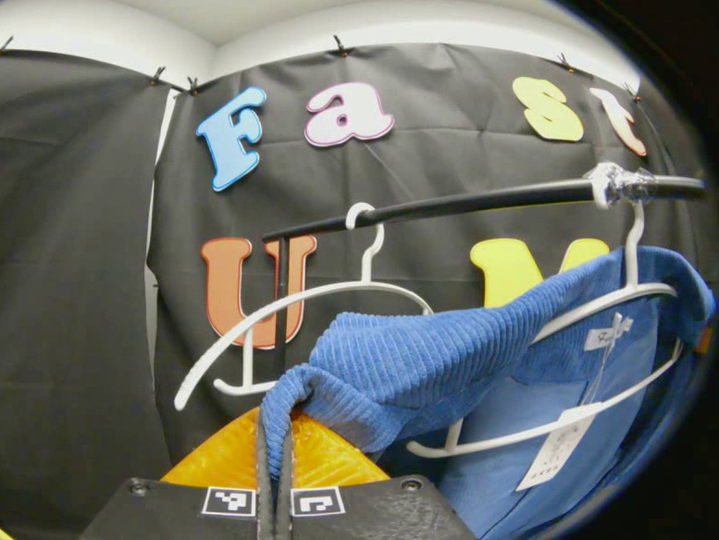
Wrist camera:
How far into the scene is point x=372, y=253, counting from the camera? 297 millimeters
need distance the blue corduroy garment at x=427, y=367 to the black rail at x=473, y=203 146 millimeters
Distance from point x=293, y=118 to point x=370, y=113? 192 millimeters
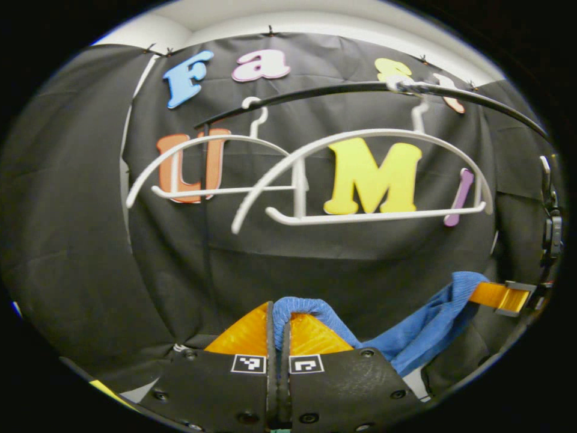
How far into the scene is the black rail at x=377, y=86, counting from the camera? 154 millimeters
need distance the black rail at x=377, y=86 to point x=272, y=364 280 millimeters
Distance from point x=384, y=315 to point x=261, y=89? 1118 millimeters
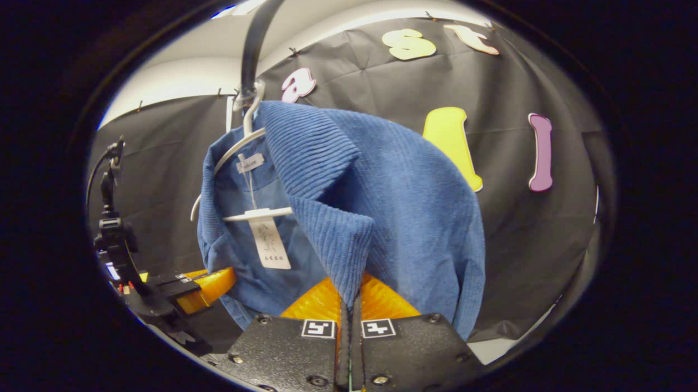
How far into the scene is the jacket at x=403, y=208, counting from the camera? 117 millimeters
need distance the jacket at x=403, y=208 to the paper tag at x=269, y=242 174 millimeters
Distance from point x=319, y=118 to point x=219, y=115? 1232 millimeters
